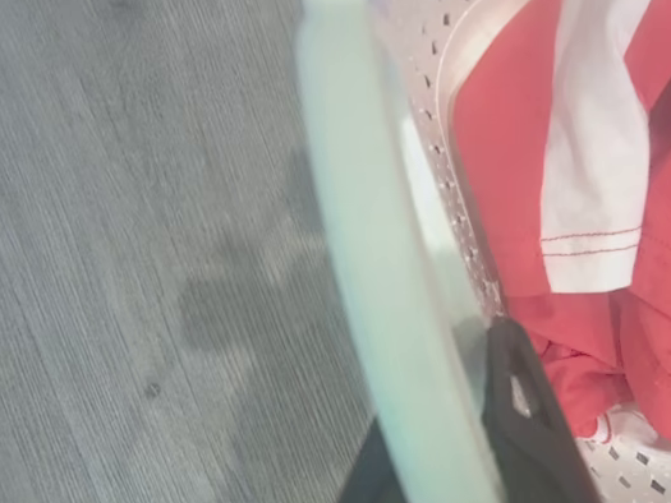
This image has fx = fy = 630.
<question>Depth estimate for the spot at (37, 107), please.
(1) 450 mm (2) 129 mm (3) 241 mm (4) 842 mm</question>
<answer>1</answer>
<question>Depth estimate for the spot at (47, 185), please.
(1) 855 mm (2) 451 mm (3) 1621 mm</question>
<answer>2</answer>
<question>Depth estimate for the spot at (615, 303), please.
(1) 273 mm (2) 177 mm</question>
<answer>2</answer>
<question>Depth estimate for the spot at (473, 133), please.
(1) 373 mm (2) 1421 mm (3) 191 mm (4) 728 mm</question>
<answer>3</answer>
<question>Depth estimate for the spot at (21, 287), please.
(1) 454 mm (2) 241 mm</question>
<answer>1</answer>
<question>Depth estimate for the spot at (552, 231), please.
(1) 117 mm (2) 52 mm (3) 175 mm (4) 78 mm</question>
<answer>3</answer>
